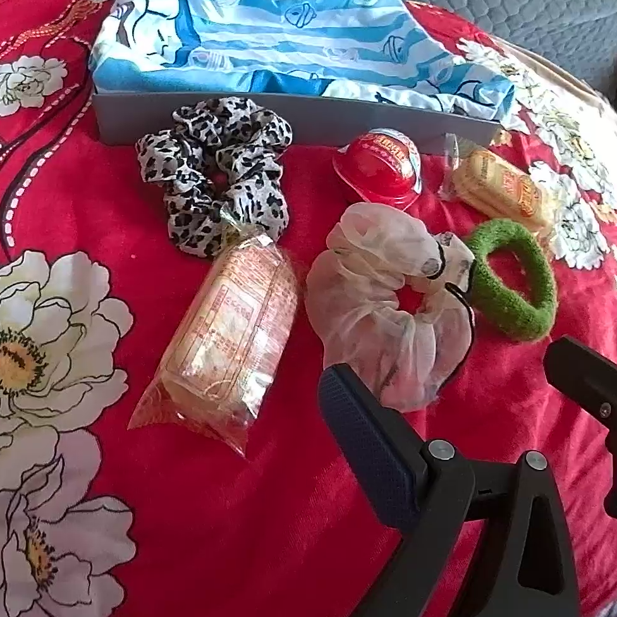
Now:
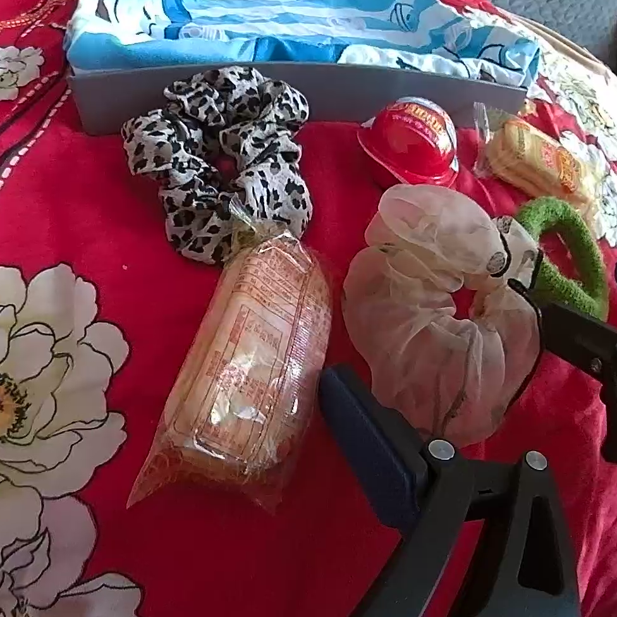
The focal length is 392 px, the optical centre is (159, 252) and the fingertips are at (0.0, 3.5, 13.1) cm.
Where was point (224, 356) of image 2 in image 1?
[206, 320]
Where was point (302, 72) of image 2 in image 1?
[290, 103]
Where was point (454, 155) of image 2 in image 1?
[417, 180]
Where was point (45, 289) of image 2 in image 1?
[65, 271]
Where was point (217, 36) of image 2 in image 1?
[222, 63]
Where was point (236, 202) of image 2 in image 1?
[226, 209]
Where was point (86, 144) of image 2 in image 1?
[103, 152]
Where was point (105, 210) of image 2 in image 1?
[118, 209]
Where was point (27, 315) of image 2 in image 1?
[49, 291]
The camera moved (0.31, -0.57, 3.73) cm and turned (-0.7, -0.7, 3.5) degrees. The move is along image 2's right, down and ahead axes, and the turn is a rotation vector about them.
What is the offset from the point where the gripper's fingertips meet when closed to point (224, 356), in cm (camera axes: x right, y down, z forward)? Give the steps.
Match in image 1: (206, 320)
Lens distortion: small
Without the rotation = (206, 320) rotated by (0.7, 0.7, -3.5) degrees = (215, 312)
Parallax in y = 312 - 356 = -44 px
Pixels from centre = 312 - 252 = 60 px
Depth = (focal length × move down - pixels from centre × move ahead) / parallax = (392 × (-0.57) - 60 × 3.73) / (-44) = (-223.44 - 223.8) / (-44) = -447.24 / (-44) = 10.2 cm
Right of the camera = (x - centre x) × depth / focal length = (224 - 159) × 10.2 / 392 = 1.7 cm
Down from the camera = (y - centre y) × depth / focal length = (356 - 252) × 10.2 / 392 = 2.7 cm
Offset = (right, down, depth) - fingertips = (1.7, 2.7, 10.2) - (0.0, 3.5, 13.1) = (1.7, -0.8, -2.9) cm
Between the fingers? maybe
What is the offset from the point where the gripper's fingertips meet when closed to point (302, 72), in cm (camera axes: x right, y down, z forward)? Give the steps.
Match in image 1: (290, 103)
Lens distortion: too large to triangulate
Estimated depth ≈ 17.5 cm
Right of the camera ≈ 7.3 cm
Down from the camera ≈ -9.2 cm
Offset = (right, down, depth) - fingertips = (7.3, -9.2, 17.5) - (0.0, 3.5, 13.1) = (7.3, -12.7, 4.4) cm
Between the fingers? no
